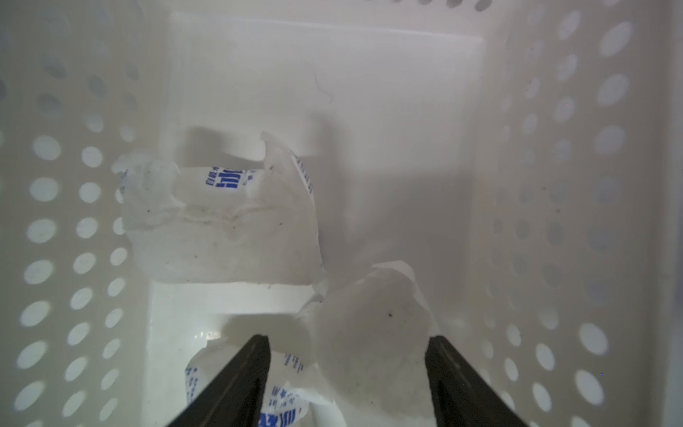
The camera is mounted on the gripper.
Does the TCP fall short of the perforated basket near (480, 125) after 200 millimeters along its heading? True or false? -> false
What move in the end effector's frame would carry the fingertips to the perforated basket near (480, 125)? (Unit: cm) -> 7.8 centimeters to the right, then 6.8 centimeters up, then 8.3 centimeters forward
